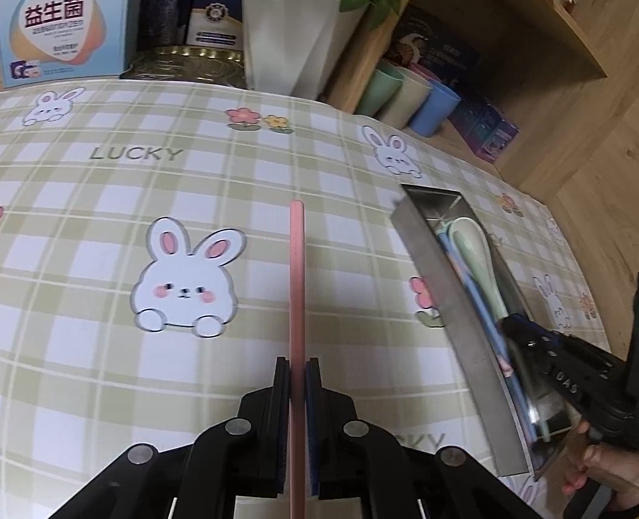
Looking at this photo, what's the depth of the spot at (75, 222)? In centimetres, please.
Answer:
19.2 cm
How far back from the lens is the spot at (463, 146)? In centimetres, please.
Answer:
62.9 cm
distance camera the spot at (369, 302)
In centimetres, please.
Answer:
24.6 cm
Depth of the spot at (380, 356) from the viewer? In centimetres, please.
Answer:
22.1 cm
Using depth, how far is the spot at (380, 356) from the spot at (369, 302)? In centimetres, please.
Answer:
4.5 cm
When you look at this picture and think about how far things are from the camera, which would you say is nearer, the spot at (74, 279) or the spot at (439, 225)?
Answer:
The spot at (74, 279)
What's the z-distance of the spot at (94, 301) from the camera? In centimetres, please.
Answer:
16.7 cm
